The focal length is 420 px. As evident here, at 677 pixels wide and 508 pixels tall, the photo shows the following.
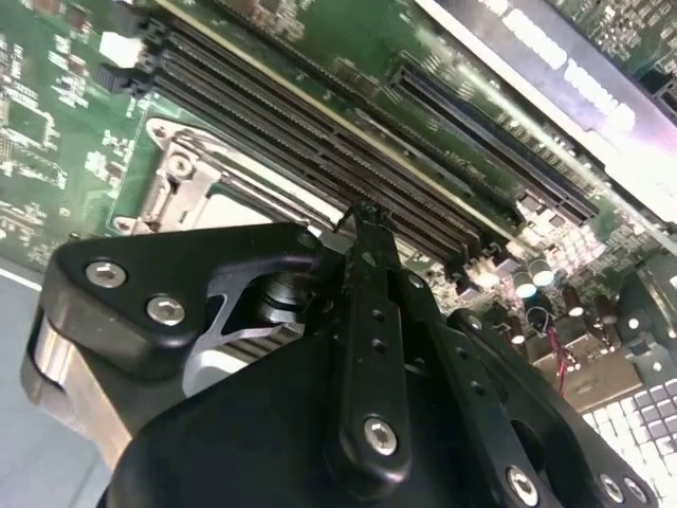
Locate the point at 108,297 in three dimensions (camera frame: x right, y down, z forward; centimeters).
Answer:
(-3.7, 0.7, 6.7)

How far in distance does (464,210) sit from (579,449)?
0.092 metres

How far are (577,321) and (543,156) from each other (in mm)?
85

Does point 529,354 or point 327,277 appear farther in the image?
point 529,354

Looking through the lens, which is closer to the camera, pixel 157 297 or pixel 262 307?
pixel 157 297

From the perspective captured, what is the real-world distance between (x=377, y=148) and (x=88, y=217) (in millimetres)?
135

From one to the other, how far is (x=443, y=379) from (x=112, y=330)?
0.061m

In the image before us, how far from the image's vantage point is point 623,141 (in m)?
0.070

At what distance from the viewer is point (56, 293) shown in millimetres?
67

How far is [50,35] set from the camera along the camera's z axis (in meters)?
0.137

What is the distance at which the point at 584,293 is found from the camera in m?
0.186

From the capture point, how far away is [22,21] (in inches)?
5.33

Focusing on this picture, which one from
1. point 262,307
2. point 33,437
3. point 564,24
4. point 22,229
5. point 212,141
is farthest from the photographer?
point 22,229

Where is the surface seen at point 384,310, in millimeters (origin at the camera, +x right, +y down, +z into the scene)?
(11, 13, 94)

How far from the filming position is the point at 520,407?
0.312 feet

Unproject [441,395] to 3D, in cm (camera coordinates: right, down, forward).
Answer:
(2.1, 2.8, 8.3)

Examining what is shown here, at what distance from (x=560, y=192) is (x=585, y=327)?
0.075 m

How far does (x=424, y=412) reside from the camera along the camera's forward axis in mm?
80

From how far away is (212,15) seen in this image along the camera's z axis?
111 millimetres

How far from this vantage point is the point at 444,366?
0.086m

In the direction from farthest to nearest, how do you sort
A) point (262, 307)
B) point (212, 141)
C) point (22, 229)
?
point (22, 229) → point (212, 141) → point (262, 307)

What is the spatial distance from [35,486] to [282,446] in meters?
0.169

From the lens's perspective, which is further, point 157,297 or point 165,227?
point 165,227
